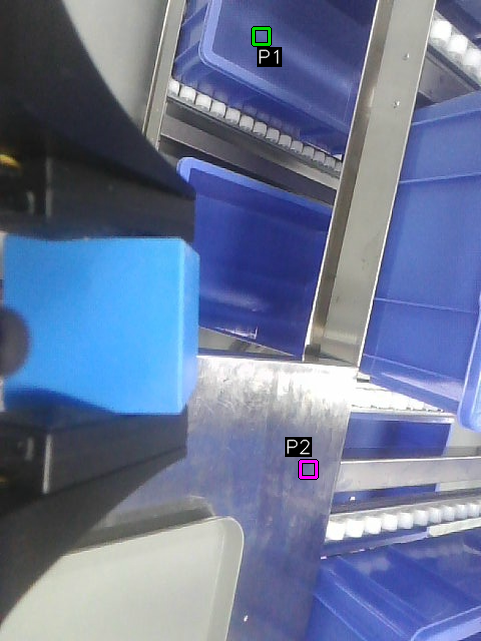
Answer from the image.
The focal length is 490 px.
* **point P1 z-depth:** 1.075 m
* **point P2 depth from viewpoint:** 0.521 m
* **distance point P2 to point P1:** 0.944 m
